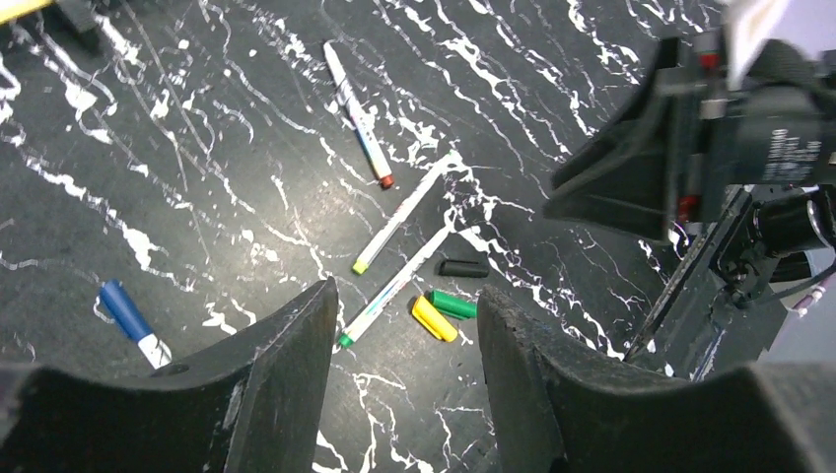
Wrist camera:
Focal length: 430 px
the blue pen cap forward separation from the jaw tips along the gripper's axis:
2.2 inches.
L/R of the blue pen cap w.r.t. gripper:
Left.
